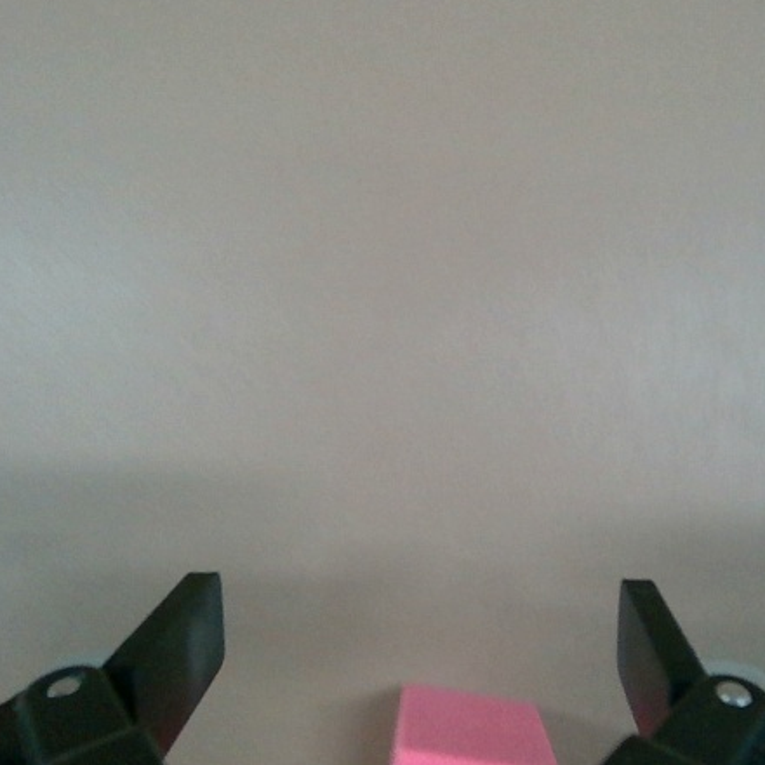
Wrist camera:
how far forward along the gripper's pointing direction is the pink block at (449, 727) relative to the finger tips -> 9.5cm
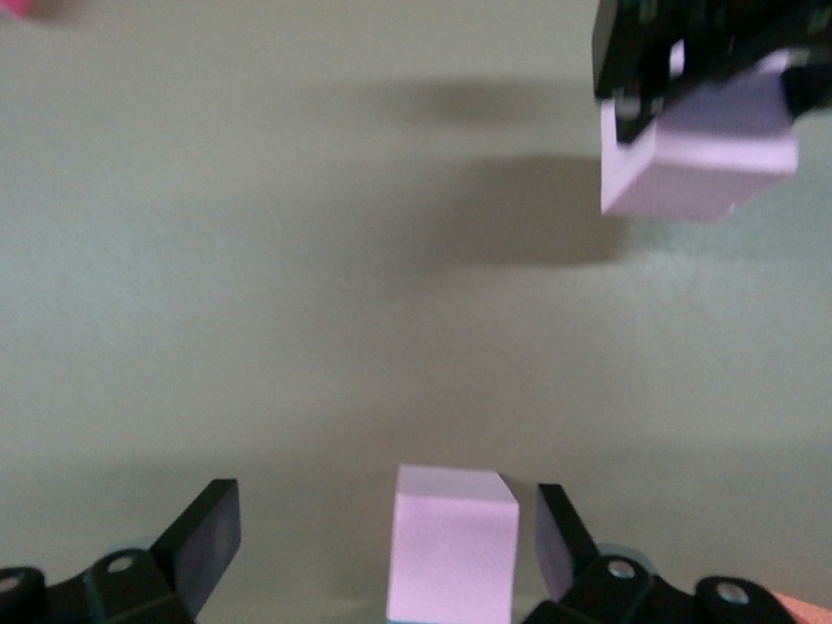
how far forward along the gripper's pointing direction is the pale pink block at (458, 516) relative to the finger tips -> 6.1cm
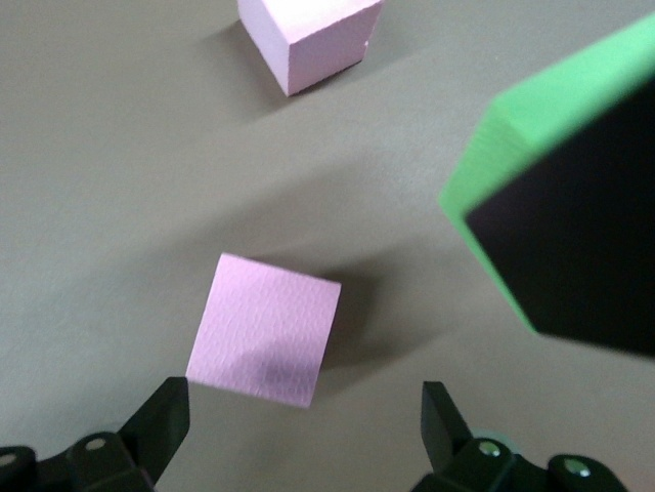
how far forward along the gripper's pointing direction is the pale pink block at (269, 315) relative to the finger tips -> 2.2cm
